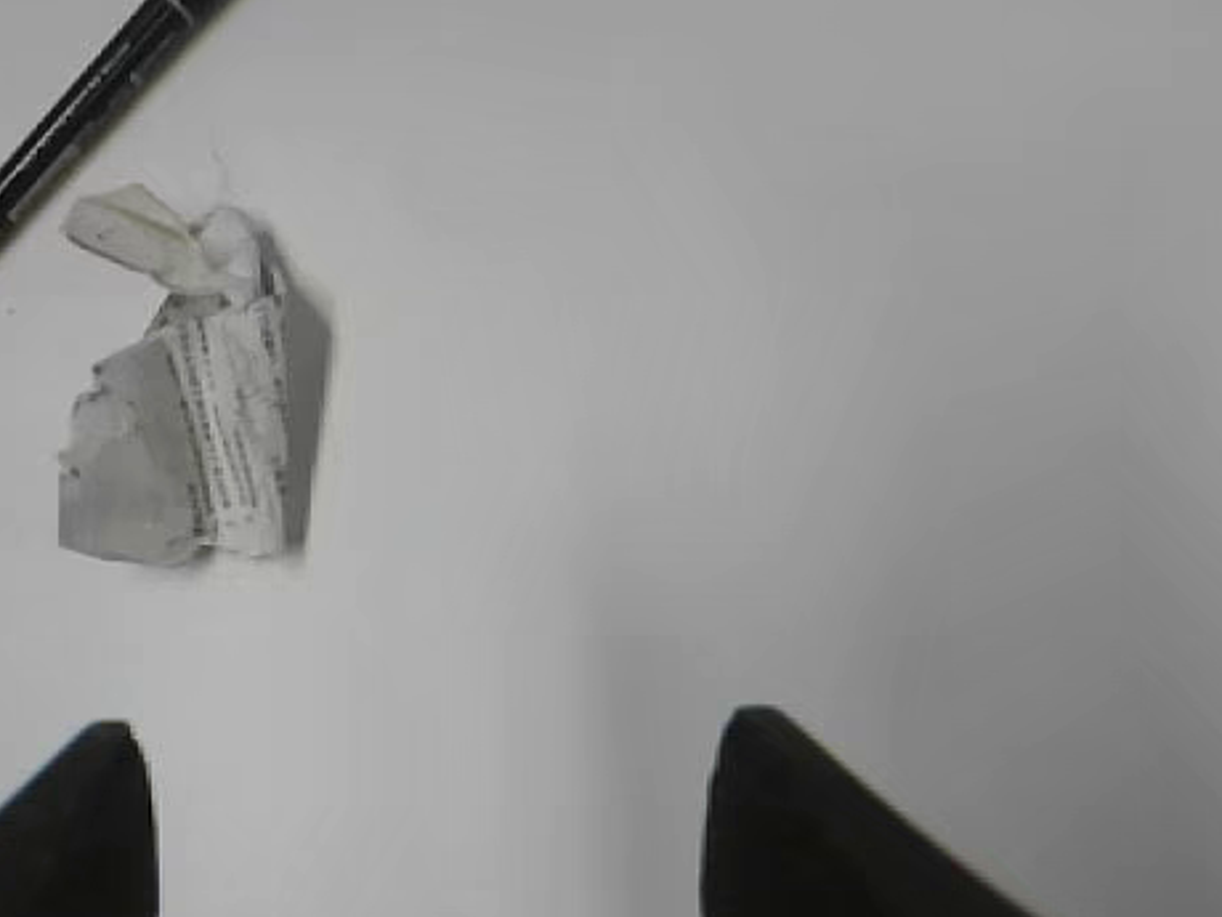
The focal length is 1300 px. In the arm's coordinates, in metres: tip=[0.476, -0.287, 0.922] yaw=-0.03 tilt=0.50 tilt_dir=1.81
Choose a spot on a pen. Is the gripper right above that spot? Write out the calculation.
Pen: at (6, 187)
Where the gripper would land: (524, 708)
Gap right in the picture ≈ -0.107 m
Gap up in the picture ≈ 0.110 m
Picture right, in the arm's axes = (cos(yaw), sin(yaw)) = (cos(-0.03), sin(-0.03)) = (1.000, -0.030)
Picture up, in the arm's axes = (-sin(yaw), cos(yaw)) = (0.030, 1.000)
Move = gap right × picture right + gap up × picture up = -0.107 × (1.000, -0.030) + 0.110 × (0.030, 1.000) = (-0.104, 0.113) m
Target = tip + move = (0.476, -0.287) + (-0.104, 0.113) = (0.372, -0.174) m
Distance to move = √((-0.104)² + 0.113²) = 0.154 m
Lined up (within 0.02 m)? 0.154 ≥ 0.02, so no
